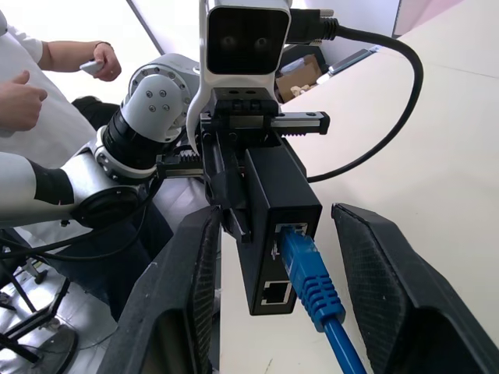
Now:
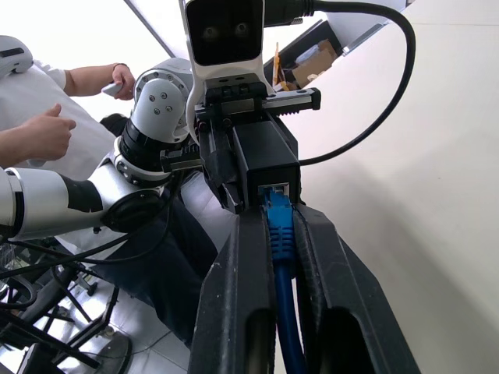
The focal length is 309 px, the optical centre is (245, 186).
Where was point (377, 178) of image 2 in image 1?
[360, 205]
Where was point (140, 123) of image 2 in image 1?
[131, 117]
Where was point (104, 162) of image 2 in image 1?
[82, 151]
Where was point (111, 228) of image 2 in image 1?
[81, 223]
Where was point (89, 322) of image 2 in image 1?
[33, 313]
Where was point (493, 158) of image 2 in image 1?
[471, 201]
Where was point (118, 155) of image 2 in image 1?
[100, 146]
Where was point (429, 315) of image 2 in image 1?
hidden
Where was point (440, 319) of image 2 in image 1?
hidden
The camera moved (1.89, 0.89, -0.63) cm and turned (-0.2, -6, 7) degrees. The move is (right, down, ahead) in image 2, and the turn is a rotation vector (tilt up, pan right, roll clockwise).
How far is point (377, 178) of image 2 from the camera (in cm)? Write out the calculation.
Match in image 1: (360, 205)
Lens distortion: small
Corrected for the turn = (360, 205) rotated by (0.2, 6, -7) degrees = (400, 188)
Disparity in x = 400 - 377 = 23 px
Pixels from centre = 400 - 245 = 155 px
Depth = (focal length × move right - pixels from centre × move ahead) / disparity = (309 × 1.89 - 155 × (-0.63)) / 23 = (584.01 - (-97.65)) / 23 = 681.66 / 23 = 29.6 cm
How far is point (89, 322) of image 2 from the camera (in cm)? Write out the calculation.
Match in image 1: (33, 313)
Lens distortion: small
Corrected for the turn = (33, 313) rotated by (0.2, 6, -7) degrees = (93, 326)
Disparity in x = 93 - 89 = 4 px, too small to triangulate
Depth by eye ≈ 135.5 cm
